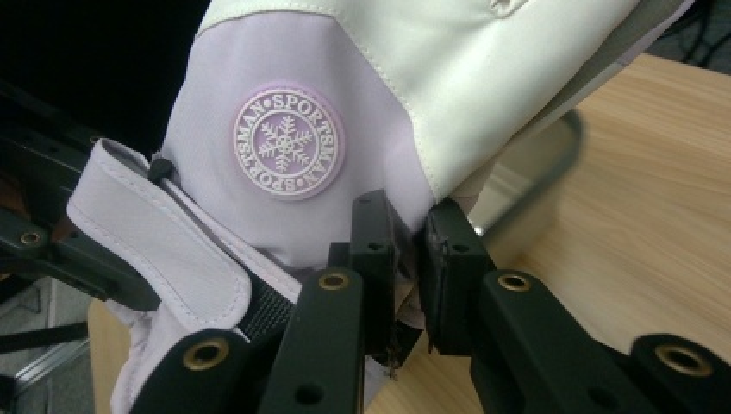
Input: Find the round snowflake badge in the camera frame (x right, y forward, z up) and report its coordinates in m.
Output: (-0.019, 0.095, 0.017)
Input: where is the glove relative to the camera? answer as x, y, z in m, using x right, y forward, z up.
Output: (-0.004, 0.094, 0.027)
